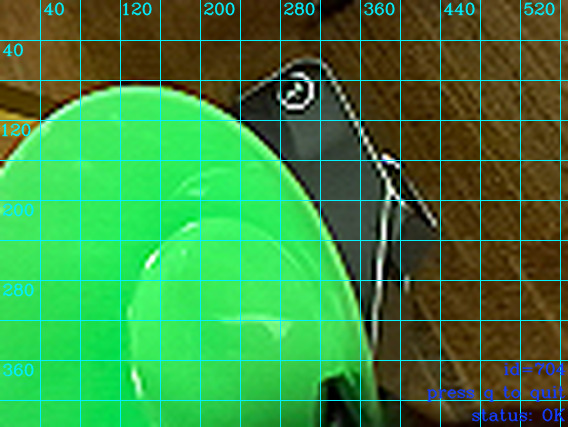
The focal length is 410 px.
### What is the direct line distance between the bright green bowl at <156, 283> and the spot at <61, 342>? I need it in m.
0.046 m.

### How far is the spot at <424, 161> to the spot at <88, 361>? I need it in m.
0.726 m.

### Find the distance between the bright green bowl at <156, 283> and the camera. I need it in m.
0.189 m.

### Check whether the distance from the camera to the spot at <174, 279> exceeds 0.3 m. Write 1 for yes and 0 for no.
0

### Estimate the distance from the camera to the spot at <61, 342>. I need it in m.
0.178 m.

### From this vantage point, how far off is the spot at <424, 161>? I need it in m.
0.790 m.

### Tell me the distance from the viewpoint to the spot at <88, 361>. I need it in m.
0.181 m.

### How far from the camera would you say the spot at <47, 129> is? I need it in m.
0.160 m.

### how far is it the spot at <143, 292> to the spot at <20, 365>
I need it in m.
0.056 m.

